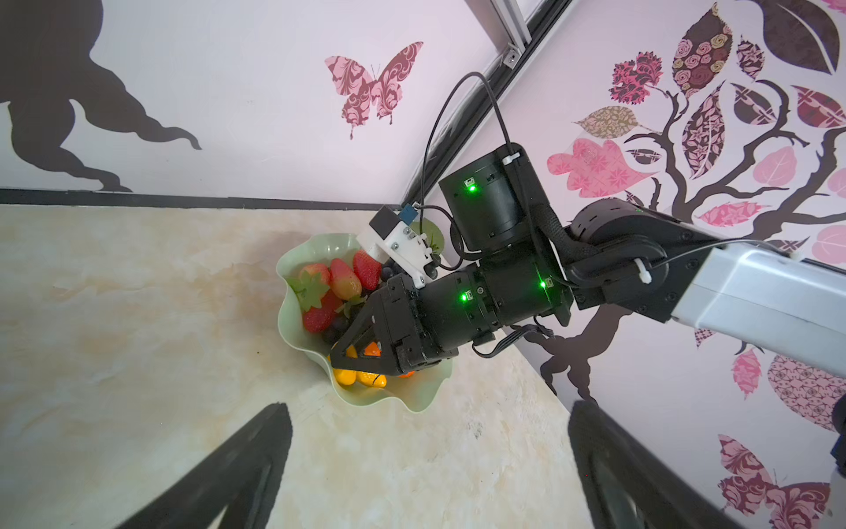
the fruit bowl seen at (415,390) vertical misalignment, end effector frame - down: 18 cm
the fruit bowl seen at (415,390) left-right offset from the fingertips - left: 1 cm
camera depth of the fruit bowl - 32 cm
